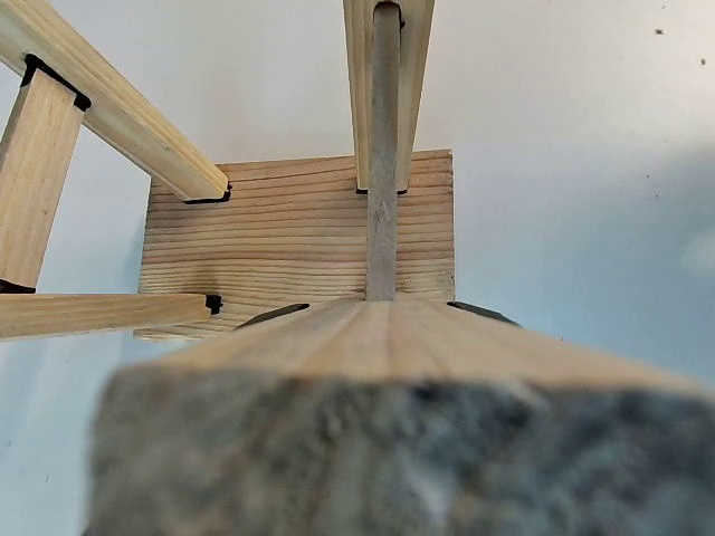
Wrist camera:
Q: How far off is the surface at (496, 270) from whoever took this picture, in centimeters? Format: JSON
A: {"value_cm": 25.3}
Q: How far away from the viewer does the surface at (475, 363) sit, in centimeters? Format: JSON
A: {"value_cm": 6.9}
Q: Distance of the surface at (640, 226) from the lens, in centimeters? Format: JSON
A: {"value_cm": 24.9}
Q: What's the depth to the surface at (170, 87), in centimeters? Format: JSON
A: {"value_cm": 35.3}
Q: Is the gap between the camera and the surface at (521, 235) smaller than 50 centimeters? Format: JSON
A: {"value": true}
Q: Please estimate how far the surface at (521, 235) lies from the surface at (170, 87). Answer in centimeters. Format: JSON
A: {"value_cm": 37.6}
